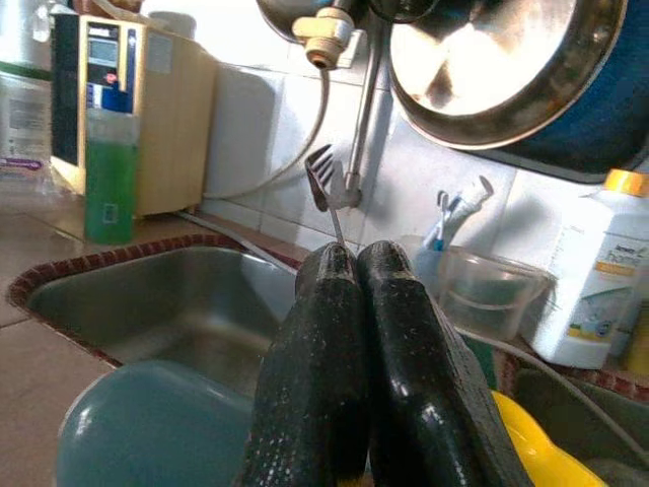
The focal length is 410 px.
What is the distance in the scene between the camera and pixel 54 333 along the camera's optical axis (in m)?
0.34

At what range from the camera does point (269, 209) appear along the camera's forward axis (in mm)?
715

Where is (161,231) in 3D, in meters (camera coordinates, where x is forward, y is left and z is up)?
(0.632, 0.249, 0.012)

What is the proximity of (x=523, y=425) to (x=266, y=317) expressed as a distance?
0.48m

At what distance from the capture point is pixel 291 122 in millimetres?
668

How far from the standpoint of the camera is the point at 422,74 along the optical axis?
50.5 cm

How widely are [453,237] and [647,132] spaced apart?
0.769 feet

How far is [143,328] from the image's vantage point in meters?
0.58

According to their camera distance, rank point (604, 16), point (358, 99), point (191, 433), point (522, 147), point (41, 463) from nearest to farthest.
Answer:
point (191, 433) → point (41, 463) → point (604, 16) → point (522, 147) → point (358, 99)

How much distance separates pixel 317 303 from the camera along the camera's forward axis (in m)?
0.07

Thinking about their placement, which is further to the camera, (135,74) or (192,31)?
(192,31)

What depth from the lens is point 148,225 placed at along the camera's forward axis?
0.64m

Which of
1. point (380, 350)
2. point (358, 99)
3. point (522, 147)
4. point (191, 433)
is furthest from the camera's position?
point (358, 99)

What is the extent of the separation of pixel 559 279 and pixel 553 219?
0.10 metres

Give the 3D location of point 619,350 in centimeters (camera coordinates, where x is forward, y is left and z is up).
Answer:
(51.0, -36.8, -13.8)

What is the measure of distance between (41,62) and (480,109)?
28.56 inches

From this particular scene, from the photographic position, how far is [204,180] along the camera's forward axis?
0.76 m

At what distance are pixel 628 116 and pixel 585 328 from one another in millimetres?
233

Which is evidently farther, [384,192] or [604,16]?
[384,192]

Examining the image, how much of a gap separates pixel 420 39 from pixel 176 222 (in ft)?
1.51

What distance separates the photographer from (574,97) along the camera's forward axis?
0.43m

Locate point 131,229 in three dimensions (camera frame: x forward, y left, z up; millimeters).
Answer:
(566, 266, 13)

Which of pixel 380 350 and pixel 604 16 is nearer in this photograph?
pixel 380 350
